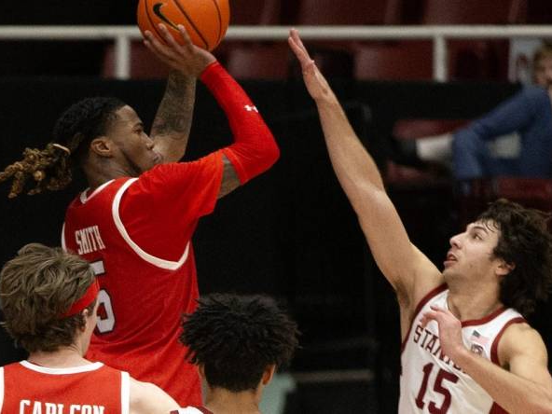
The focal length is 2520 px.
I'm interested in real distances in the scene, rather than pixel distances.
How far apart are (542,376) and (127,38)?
20.9ft

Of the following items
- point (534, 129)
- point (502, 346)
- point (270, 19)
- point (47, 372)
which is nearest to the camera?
point (47, 372)

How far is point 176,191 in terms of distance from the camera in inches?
328

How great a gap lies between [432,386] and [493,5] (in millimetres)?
8231

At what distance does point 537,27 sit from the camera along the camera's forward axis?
13.7m

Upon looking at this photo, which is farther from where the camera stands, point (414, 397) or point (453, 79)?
point (453, 79)

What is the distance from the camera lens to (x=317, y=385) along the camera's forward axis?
520 inches

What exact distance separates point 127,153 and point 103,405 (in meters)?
2.09

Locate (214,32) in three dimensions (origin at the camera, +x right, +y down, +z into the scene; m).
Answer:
(-0.22, -0.62, 8.87)

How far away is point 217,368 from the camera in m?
6.87

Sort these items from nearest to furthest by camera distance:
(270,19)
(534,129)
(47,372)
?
(47,372) → (534,129) → (270,19)

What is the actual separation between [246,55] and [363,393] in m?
3.18

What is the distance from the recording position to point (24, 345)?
22.8ft

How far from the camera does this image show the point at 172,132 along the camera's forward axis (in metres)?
9.13

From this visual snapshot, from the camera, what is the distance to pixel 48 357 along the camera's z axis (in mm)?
6911

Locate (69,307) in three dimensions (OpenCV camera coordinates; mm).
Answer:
(-563, 273, 6868)

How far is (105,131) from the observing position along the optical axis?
28.5ft

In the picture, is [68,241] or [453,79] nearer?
[68,241]

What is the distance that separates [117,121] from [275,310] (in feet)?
5.78

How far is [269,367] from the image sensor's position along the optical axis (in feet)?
22.8

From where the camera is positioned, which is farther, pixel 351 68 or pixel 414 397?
pixel 351 68

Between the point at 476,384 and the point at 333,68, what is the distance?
5.35 meters

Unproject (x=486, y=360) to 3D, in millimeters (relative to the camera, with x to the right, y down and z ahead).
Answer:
(657, 479, 7876)
